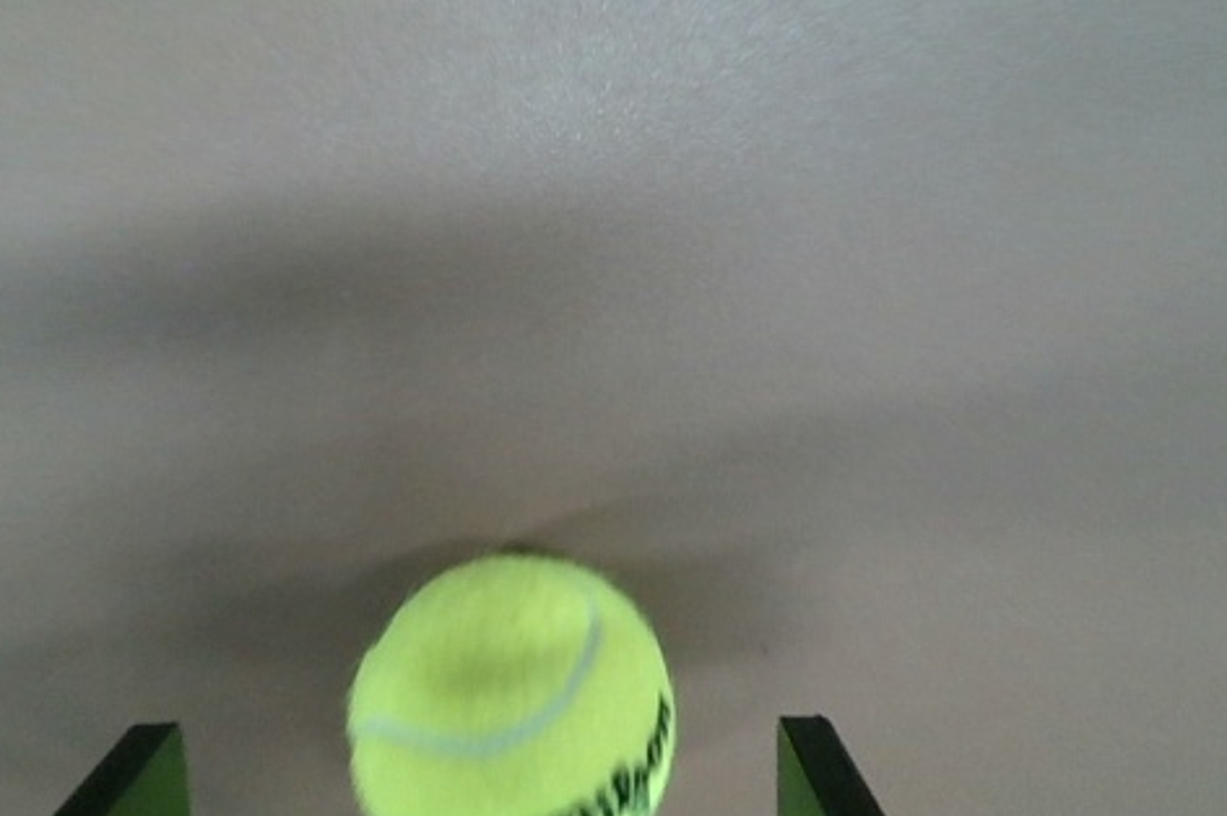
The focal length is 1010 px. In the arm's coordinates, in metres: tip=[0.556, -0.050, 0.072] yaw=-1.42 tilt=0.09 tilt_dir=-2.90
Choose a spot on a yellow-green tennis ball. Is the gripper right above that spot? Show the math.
Yellow-green tennis ball: pixel (510, 710)
Spot straight below the gripper: (492, 633)
Offset right in the picture ≈ 0.003 m
Offset up in the picture ≈ -0.011 m
Picture right, in the arm's axes = (cos(yaw), sin(yaw)) = (cos(-1.42), sin(-1.42)) = (0.150, -0.989)
Picture up, in the arm's axes = (-sin(yaw), cos(yaw)) = (0.989, 0.150)
Move = offset right · picture right + offset up · picture up = 0.003 · (0.150, -0.989) + (-0.011) · (0.989, 0.150) = (-0.010, -0.005) m
Goal = tip + move = (0.556, -0.050) + (-0.010, -0.005) = (0.546, -0.055) m
Distance to move = √((-0.010)² + (-0.005)²) = 0.011 m
Lined up (within 0.02 m)? 0.011 < 0.02, so yes
